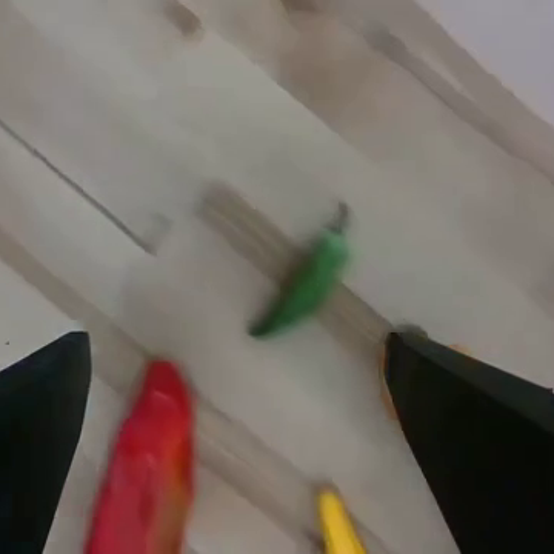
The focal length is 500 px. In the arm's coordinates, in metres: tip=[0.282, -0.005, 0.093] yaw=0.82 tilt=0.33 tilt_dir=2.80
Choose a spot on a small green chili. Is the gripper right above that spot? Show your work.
Small green chili: at (307, 280)
Spot straight below the gripper: (262, 306)
Error right in the picture ≈ 0.017 m
Error up in the picture ≈ 0.011 m
Picture right, in the arm's axes = (cos(yaw), sin(yaw)) = (cos(0.82), sin(0.82)) = (0.682, 0.731)
Picture up, in the arm's axes = (-sin(yaw), cos(yaw)) = (-0.731, 0.682)
Move = error right × picture right + error up × picture up = 0.017 × (0.682, 0.731) + 0.011 × (-0.731, 0.682) = (0.004, 0.020) m
Target = tip + move = (0.282, -0.005) + (0.004, 0.020) = (0.286, 0.015) m
Distance to move = √(0.004² + 0.020²) = 0.02040 m
Lined up (within 0.02 m)? 0.02040 ≥ 0.02, so no
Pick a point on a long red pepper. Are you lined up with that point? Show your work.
Long red pepper: at (145, 471)
Spot straight below the gripper: (262, 306)
Error right in the picture ≈ -0.043 m
Error up in the picture ≈ -0.061 m
Picture right, in the arm's axes = (cos(yaw), sin(yaw)) = (cos(0.82), sin(0.82)) = (0.682, 0.731)
Picture up, in the arm's axes = (-sin(yaw), cos(yaw)) = (-0.731, 0.682)
Move = error right × picture right + error up × picture up = -0.043 × (0.682, 0.731) + (-0.061) × (-0.731, 0.682) = (0.015, -0.073) m
Target = tip + move = (0.282, -0.005) + (0.015, -0.073) = (0.297, -0.078) m
Distance to move = √(0.015² + (-0.073)²) = 0.075 m
Lined up (within 0.02 m)? 0.075 ≥ 0.02, so no
